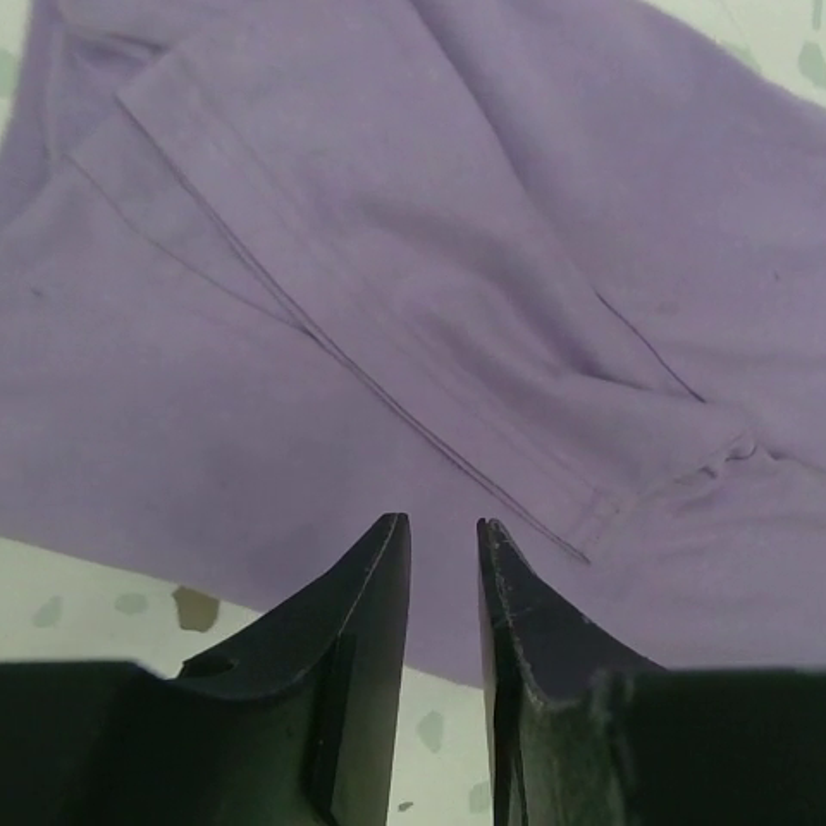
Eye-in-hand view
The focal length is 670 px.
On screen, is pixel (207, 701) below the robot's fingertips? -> Yes.
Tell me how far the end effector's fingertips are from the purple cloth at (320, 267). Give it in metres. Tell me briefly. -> The purple cloth at (320, 267) sits 0.099 m from the gripper's fingertips.
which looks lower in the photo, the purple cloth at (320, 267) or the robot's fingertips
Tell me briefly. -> In the photo, the robot's fingertips appear lower than the purple cloth at (320, 267).
